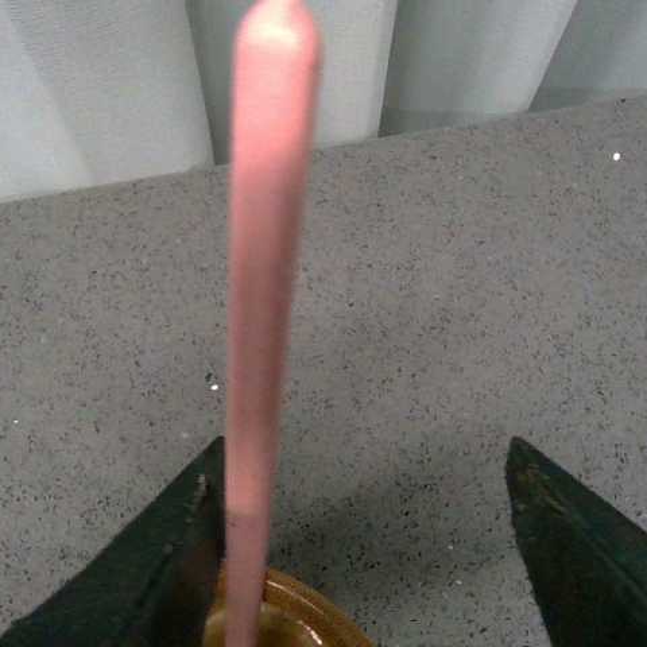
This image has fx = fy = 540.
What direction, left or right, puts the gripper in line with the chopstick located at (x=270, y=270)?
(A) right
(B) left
(B) left
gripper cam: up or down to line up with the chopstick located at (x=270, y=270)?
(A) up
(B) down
(A) up
